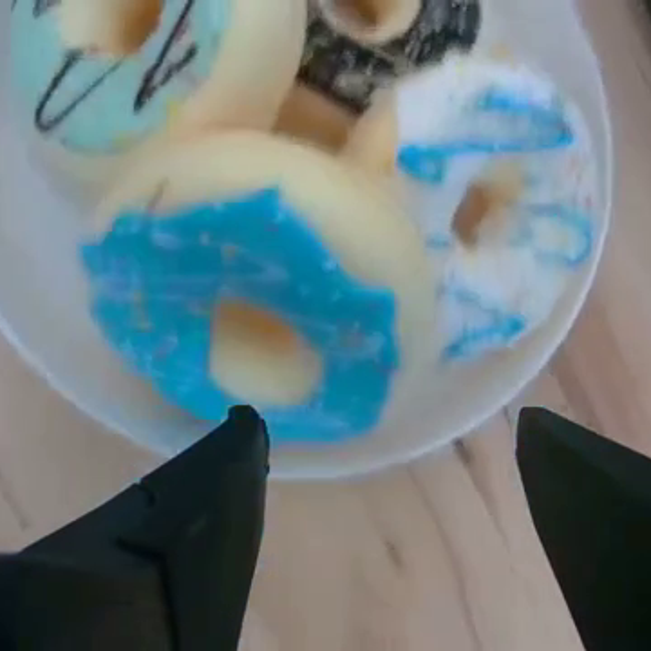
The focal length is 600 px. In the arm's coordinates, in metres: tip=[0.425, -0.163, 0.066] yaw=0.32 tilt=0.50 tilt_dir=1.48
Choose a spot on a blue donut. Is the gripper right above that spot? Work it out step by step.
Blue donut: pixel (246, 335)
Going straight down, the gripper lands at: (359, 424)
Gap right in the picture ≈ -0.026 m
Gap up in the picture ≈ 0.019 m
Picture right, in the arm's axes = (cos(yaw), sin(yaw)) = (cos(0.32), sin(0.32)) = (0.949, 0.315)
Picture up, in the arm's axes = (-sin(yaw), cos(yaw)) = (-0.315, 0.949)
Move = gap right * picture right + gap up * picture up = -0.026 * (0.949, 0.315) + 0.019 * (-0.315, 0.949) = (-0.031, 0.010) m
New position = tip + move = (0.425, -0.163) + (-0.031, 0.010) = (0.394, -0.153) m
Length of the move = sqrt((-0.031)^2 + 0.010^2) = 0.033 m
Lined up (within 0.02 m)? 0.033 >= 0.02, so no
